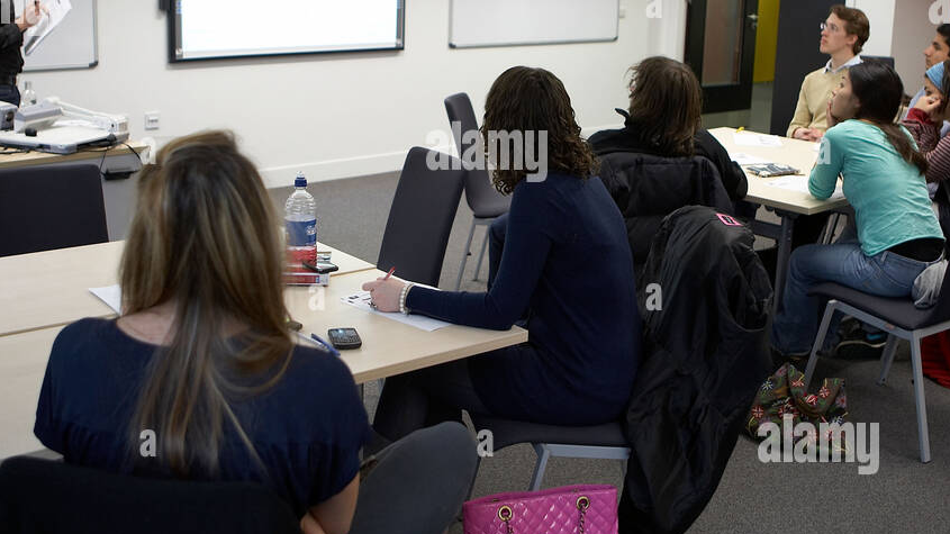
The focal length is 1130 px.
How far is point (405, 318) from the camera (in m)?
2.713
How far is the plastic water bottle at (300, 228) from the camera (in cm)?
304.1
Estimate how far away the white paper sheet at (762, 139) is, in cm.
549.6
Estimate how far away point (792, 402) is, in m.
3.973
